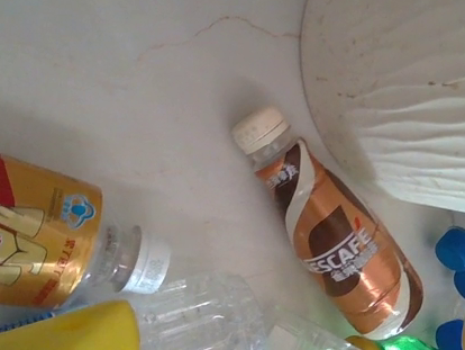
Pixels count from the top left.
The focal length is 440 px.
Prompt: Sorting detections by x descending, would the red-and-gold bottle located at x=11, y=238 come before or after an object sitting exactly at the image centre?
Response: After.

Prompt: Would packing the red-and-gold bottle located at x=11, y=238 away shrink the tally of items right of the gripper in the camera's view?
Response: No.

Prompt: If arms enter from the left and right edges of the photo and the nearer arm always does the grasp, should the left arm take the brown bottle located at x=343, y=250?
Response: No.

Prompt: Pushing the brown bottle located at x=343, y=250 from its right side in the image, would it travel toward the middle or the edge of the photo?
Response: The middle.

